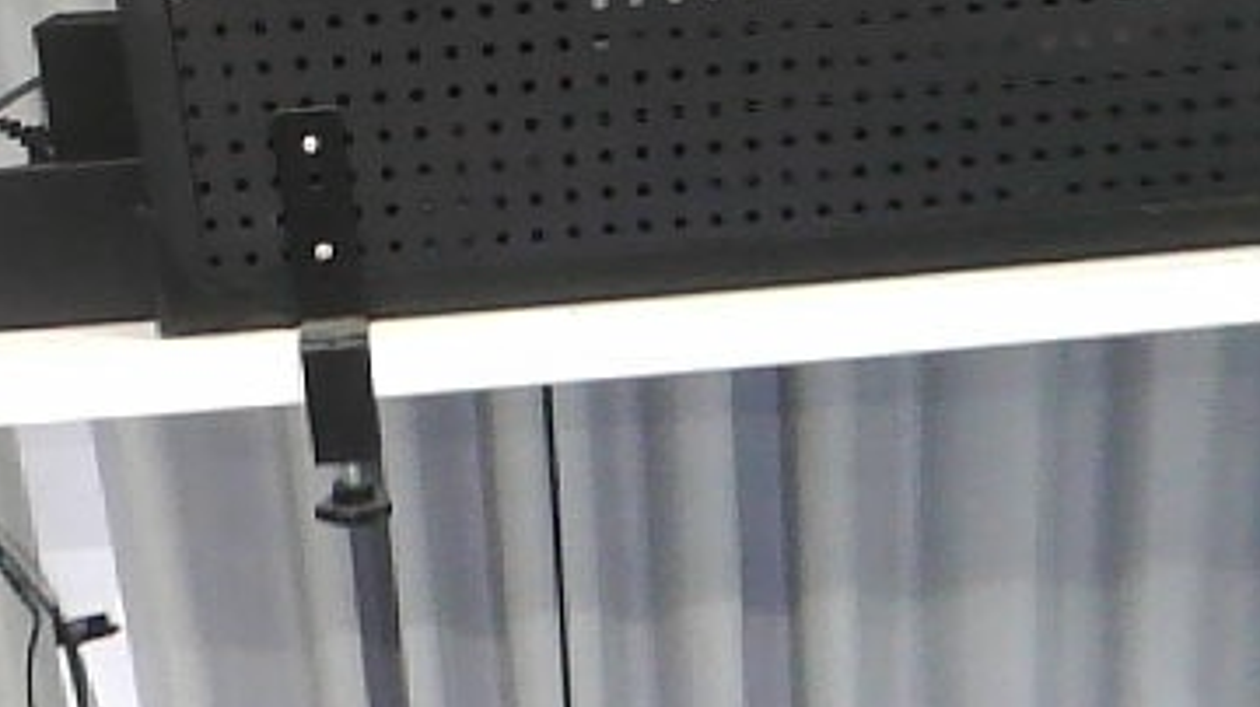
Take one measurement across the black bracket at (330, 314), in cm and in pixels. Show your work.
Actual size ≈ 18.2 cm
Endpoints: (307, 111), (355, 525)
Apparent size = √((355 - 307)² + (525 - 111)²) = 417 px
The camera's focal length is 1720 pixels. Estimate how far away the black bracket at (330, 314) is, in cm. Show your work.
Depth = focal length × actual size / apparent size = 1720 × 18.2 / 417 = 75.1 cm
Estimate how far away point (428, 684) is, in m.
1.593
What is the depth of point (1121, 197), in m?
0.775
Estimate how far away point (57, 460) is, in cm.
103.6
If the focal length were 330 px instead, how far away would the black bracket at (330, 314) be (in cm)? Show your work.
Depth = focal length × actual size / apparent size = 330 × 18.2 / 417 = 14.4 cm
